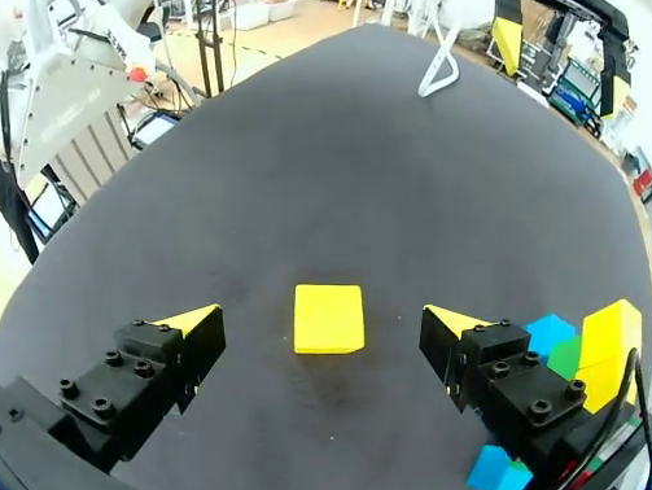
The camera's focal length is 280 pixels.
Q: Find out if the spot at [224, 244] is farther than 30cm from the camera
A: no
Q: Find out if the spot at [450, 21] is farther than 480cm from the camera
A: no
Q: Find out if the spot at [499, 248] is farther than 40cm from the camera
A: no
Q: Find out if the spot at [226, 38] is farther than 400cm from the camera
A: no
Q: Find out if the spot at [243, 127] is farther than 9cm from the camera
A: yes
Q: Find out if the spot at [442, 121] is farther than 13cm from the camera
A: yes
